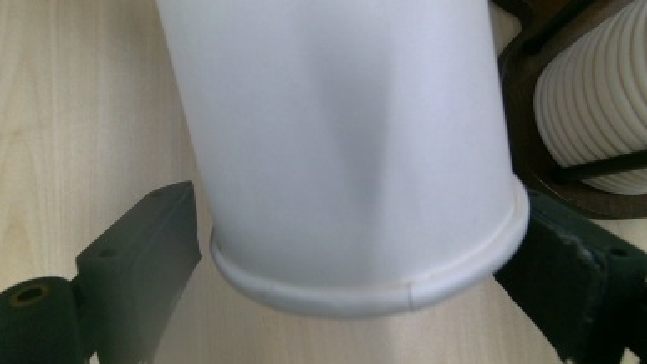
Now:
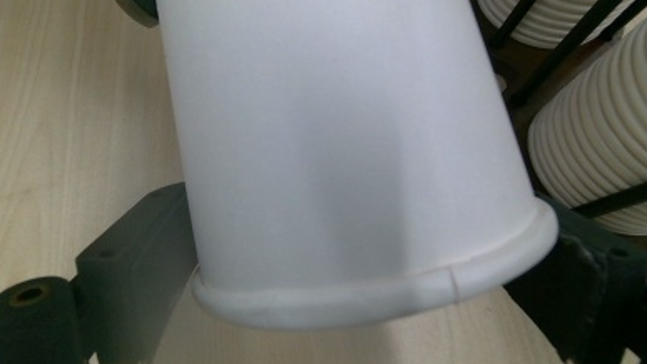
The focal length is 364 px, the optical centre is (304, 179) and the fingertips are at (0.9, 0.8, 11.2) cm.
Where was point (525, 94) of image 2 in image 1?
[540, 41]
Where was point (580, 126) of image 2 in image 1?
[592, 83]
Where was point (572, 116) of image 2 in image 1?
[585, 71]
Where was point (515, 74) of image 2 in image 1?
[532, 17]
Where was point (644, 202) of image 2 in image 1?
[643, 168]
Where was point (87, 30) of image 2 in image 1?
out of view
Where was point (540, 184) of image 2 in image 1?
[541, 141]
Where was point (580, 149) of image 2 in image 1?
[588, 108]
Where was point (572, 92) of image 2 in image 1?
[590, 45]
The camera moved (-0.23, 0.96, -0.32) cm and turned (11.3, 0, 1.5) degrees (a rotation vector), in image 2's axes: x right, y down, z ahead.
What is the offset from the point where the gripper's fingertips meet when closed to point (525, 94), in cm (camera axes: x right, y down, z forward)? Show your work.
In image 1: (540, 41)
Lens distortion: small
With the camera's turn undone = (540, 41) rotated by (-11.3, 0, -1.5) degrees = (525, 113)
Disparity in y = 113 - 94 = 19 px
Pixels from centre = 113 - 179 = -66 px
Depth = (focal length * move down - pixels from centre * move ahead) / disparity = (364 * 0.96 - (-66) * (-0.32)) / 19 = (349.44 - 21.12) / 19 = 328.32 / 19 = 17.3 cm
Right of the camera = (x - centre x) * depth / focal length = (525 - 304) * 17.3 / 364 = 10.5 cm
Down from the camera = (y - centre y) * depth / focal length = (94 - 179) * 17.3 / 364 = -4.0 cm
Offset = (right, down, depth) - fingertips = (10.5, -4.0, 17.3) - (0.9, 0.8, 11.2) = (9.6, -4.8, 6.1) cm
Would the fingertips close on that exact spot? no
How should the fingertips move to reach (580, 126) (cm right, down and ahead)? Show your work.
In image 1: (592, 83)
Lens distortion: small
With the camera's turn undone = (592, 83) rotated by (-11.3, 0, -1.5) degrees = (581, 150)
Disparity in y = 150 - 126 = 24 px
Pixels from centre = 150 - 179 = -29 px
Depth = (focal length * move down - pixels from centre * move ahead) / disparity = (364 * 0.96 - (-29) * (-0.32)) / 24 = (349.44 - 9.28) / 24 = 340.16 / 24 = 14.2 cm
Right of the camera = (x - centre x) * depth / focal length = (580 - 304) * 14.2 / 364 = 10.8 cm
Down from the camera = (y - centre y) * depth / focal length = (126 - 179) * 14.2 / 364 = -2.1 cm
Offset = (right, down, depth) - fingertips = (10.8, -2.1, 14.2) - (0.9, 0.8, 11.2) = (9.9, -2.9, 3.0) cm
Would the fingertips close on that exact spot? no
